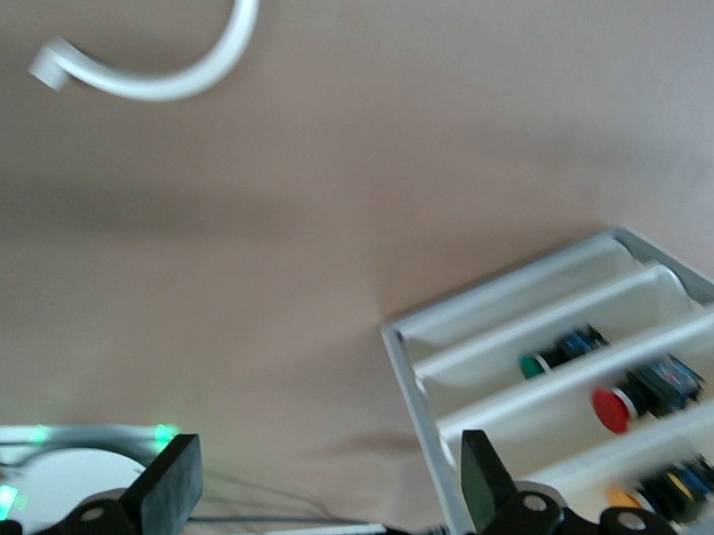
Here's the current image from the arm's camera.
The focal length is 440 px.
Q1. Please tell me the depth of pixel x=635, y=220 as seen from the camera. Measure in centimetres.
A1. 47.9

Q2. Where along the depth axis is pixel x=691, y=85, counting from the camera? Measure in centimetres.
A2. 40.5

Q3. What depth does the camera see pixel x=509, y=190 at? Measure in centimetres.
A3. 43.3

